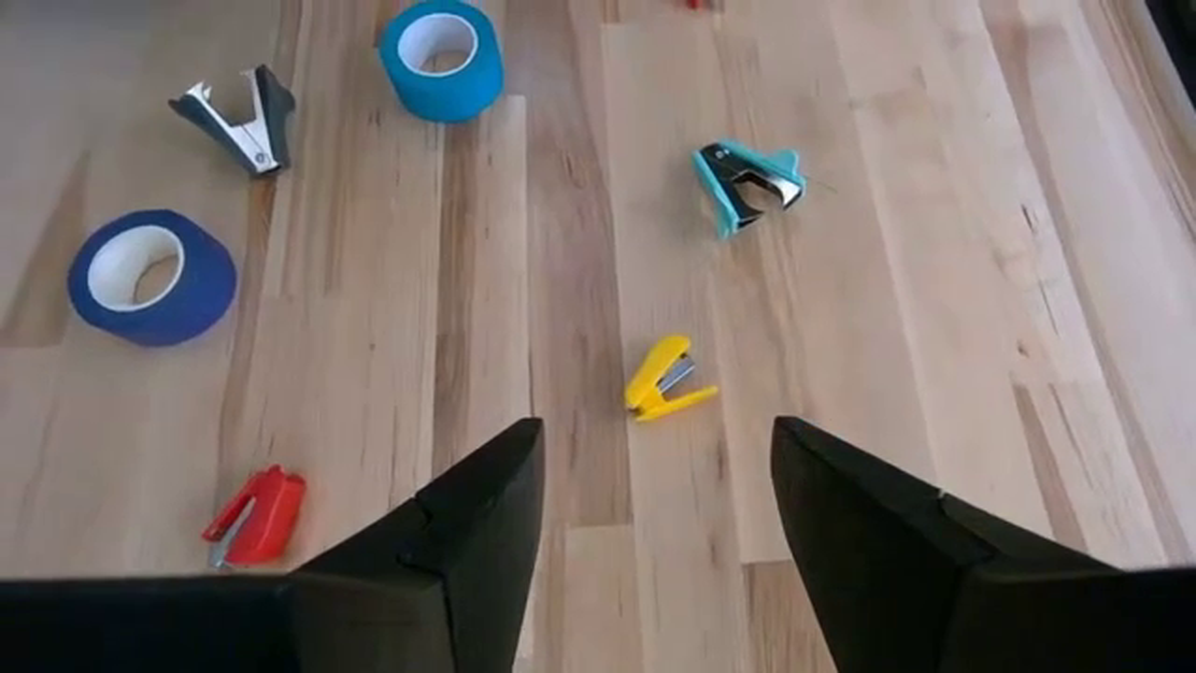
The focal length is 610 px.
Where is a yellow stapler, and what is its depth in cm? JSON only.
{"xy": [666, 367], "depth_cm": 26.7}
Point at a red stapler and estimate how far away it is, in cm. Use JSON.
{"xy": [247, 533], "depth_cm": 24.6}
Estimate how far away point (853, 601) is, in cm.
7.9
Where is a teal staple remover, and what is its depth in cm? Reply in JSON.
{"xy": [729, 165], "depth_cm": 30.4}
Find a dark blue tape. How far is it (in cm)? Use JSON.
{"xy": [176, 318], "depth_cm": 27.6}
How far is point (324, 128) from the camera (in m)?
0.331
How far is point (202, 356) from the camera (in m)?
0.289
